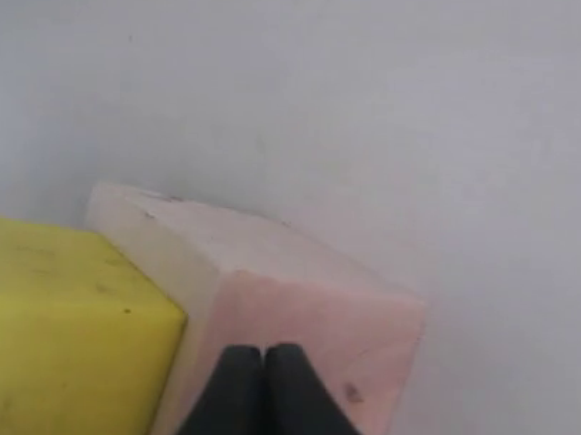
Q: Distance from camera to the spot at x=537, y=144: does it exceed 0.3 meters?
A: No.
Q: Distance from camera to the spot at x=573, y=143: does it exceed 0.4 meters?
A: No.
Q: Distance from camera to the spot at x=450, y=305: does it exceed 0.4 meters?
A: No.
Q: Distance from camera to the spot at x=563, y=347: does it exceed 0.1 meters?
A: Yes.
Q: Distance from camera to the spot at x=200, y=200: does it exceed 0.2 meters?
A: Yes.
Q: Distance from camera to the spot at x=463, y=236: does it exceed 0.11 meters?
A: Yes.
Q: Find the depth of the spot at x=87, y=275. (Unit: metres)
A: 0.176 meters.
